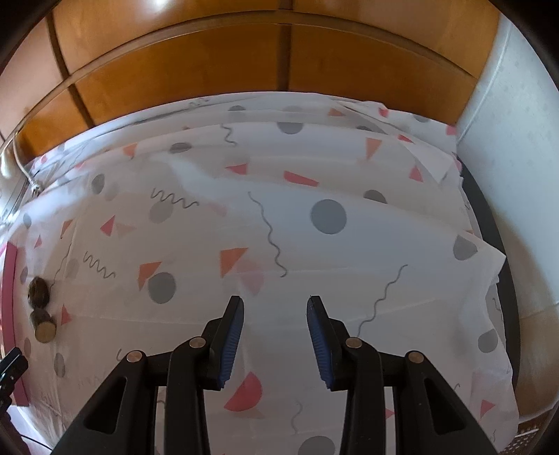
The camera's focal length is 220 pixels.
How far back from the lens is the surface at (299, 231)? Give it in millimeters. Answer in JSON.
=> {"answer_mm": 191}
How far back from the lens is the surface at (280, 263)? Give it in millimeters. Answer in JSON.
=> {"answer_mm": 185}
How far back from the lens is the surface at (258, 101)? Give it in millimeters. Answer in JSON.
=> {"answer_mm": 278}
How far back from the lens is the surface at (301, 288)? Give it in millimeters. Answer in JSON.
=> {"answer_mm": 175}
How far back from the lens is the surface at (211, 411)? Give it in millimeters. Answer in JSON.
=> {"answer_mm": 129}
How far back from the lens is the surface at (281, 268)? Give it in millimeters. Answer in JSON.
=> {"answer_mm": 183}
